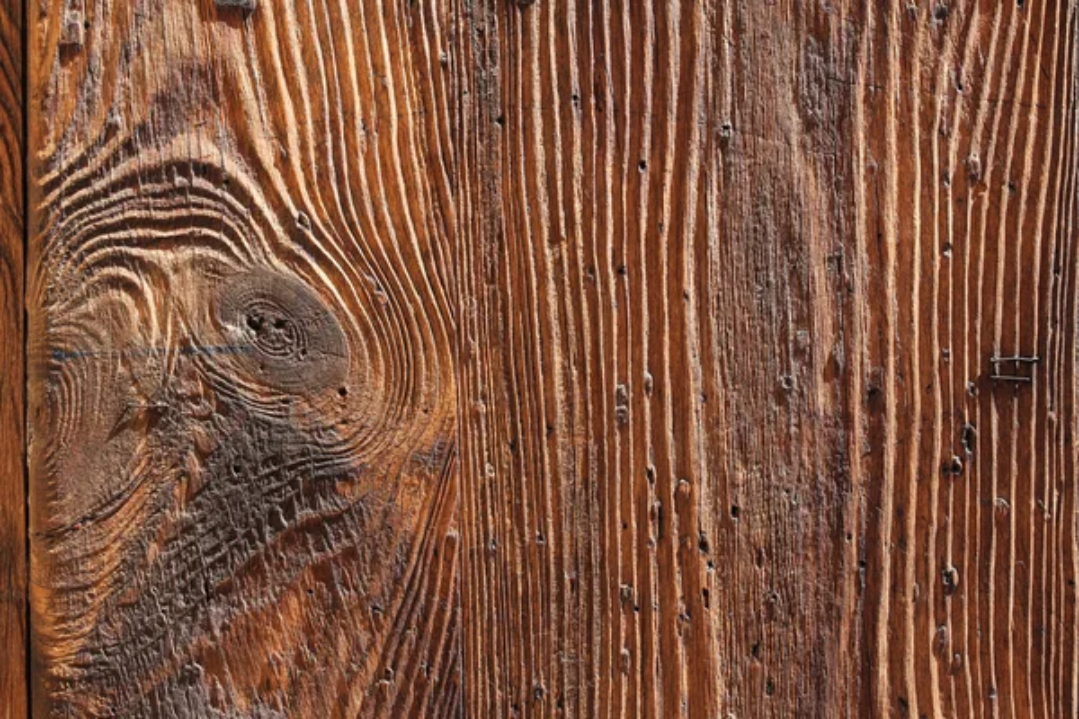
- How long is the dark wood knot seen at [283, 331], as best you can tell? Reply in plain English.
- My estimate is 42 mm.
